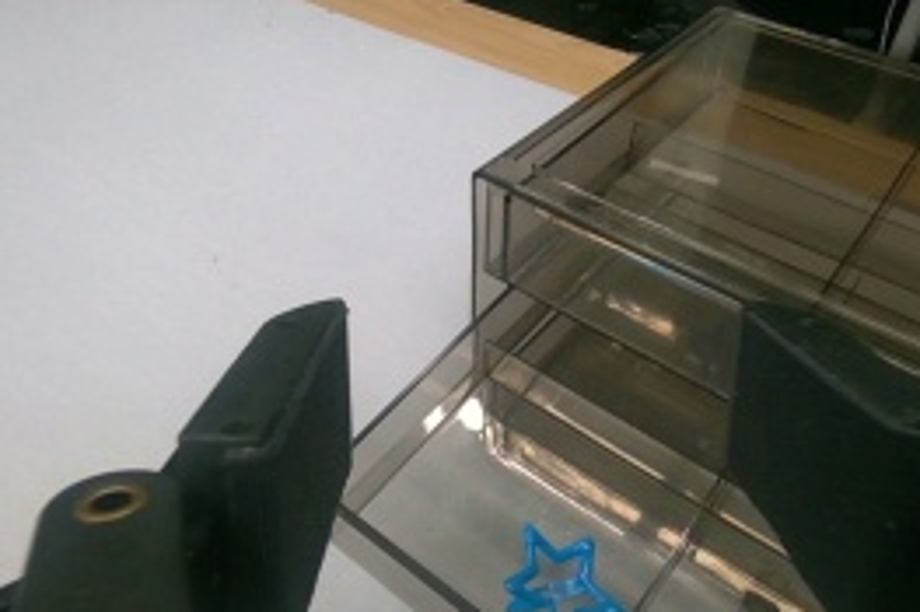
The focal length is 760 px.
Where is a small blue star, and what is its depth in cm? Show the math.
Location: (543, 596)
Opposite edges: (521, 569), (626, 609)
Size in pixels = √((626 − 521)² + (609 − 569)²) = 112 px
True size ≈ 3.2 cm
Distance from the camera = focal length × true size / size in pixels = 760 × 3.2 / 112 = 21.7 cm
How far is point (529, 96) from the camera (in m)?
0.411
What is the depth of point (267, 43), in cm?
45.9
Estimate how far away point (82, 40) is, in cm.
46.6
